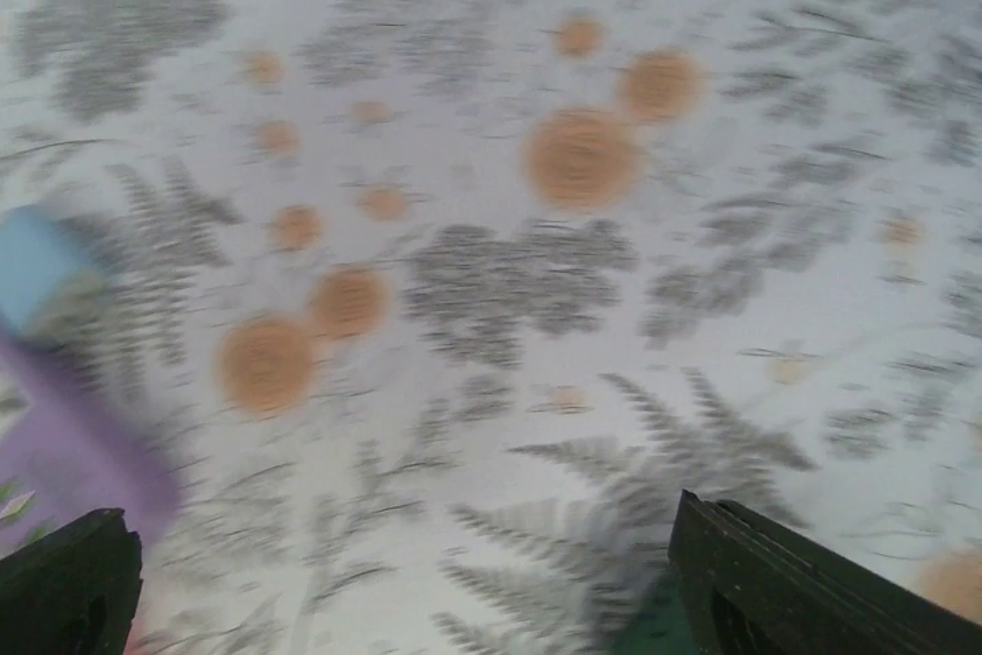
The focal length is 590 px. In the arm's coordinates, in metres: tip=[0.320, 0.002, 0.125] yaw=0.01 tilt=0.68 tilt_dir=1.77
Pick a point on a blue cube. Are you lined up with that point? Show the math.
Blue cube: pixel (32, 276)
Where the gripper would land if it went straight down: (472, 500)
Error right in the image ≈ -0.169 m
Error up in the image ≈ 0.084 m
Image right, in the arm's axes = (cos(yaw), sin(yaw)) = (cos(0.01), sin(0.01)) = (1.000, 0.010)
Image up, in the arm's axes = (-sin(yaw), cos(yaw)) = (-0.010, 1.000)
Move = error right * image right + error up * image up = -0.169 * (1.000, 0.010) + 0.084 * (-0.010, 1.000) = (-0.170, 0.082) m
Goal = tip + move = (0.320, 0.002) + (-0.170, 0.082) = (0.150, 0.084) m
Length of the move = sqrt((-0.170)^2 + 0.082^2) = 0.189 m
Lined up (within 0.02 m)? 0.189 >= 0.02, so no
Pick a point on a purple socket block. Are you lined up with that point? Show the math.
Purple socket block: pixel (68, 457)
Where the gripper would land if it went straight down: (472, 500)
Error right in the image ≈ -0.140 m
Error up in the image ≈ 0.014 m
Image right, in the arm's axes = (cos(yaw), sin(yaw)) = (cos(0.01), sin(0.01)) = (1.000, 0.010)
Image up, in the arm's axes = (-sin(yaw), cos(yaw)) = (-0.010, 1.000)
Move = error right * image right + error up * image up = -0.140 * (1.000, 0.010) + 0.014 * (-0.010, 1.000) = (-0.140, 0.013) m
Goal = tip + move = (0.320, 0.002) + (-0.140, 0.013) = (0.180, 0.015) m
Length of the move = sqrt((-0.140)^2 + 0.013^2) = 0.141 m
Lined up (within 0.02 m)? 0.141 >= 0.02, so no
